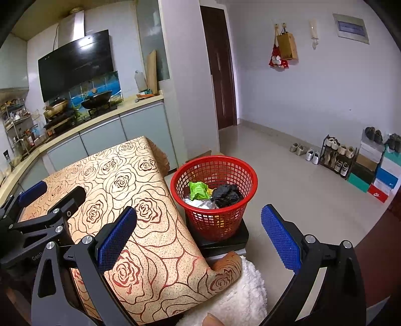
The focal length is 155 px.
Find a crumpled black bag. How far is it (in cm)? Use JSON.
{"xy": [226, 194], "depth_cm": 33.9}
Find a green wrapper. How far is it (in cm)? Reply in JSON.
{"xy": [199, 189], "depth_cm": 40.2}
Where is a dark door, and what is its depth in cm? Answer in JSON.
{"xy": [220, 69], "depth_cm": 195.6}
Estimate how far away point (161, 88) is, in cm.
113.3
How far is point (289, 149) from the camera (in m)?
1.640
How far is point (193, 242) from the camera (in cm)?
22.7
